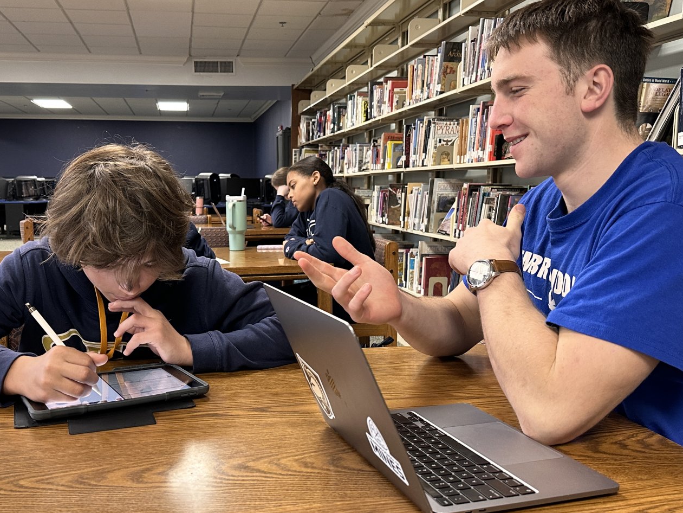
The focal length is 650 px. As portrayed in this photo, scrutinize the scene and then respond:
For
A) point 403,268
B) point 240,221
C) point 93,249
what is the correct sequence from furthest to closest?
point 403,268 > point 240,221 > point 93,249

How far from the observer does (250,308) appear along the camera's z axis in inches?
50.3

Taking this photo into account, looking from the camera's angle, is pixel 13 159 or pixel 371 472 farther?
pixel 13 159

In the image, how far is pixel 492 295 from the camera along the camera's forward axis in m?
0.98

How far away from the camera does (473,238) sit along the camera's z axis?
1113mm

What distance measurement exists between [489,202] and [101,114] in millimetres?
12595

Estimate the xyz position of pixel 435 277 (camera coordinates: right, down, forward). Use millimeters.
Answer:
(533, 122, 3790)

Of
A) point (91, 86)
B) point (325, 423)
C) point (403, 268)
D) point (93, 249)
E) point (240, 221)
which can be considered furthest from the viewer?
point (91, 86)

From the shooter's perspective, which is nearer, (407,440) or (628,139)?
(407,440)

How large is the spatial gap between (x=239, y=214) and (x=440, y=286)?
1.26 meters

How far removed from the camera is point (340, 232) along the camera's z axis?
3386 mm

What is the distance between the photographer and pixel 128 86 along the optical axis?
27.6 ft

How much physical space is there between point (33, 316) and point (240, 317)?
381mm

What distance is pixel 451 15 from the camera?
390 centimetres

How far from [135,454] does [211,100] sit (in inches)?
435

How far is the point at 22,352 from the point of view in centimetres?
123

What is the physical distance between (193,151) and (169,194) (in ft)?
47.0

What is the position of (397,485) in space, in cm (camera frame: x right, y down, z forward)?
(6, 23, 66)

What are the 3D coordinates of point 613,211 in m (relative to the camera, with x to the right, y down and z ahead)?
(0.41, -0.07, 1.03)

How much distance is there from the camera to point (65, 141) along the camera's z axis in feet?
46.8

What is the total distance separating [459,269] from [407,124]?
383 cm

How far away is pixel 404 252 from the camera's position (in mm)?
4322

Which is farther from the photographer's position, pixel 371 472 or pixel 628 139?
pixel 628 139
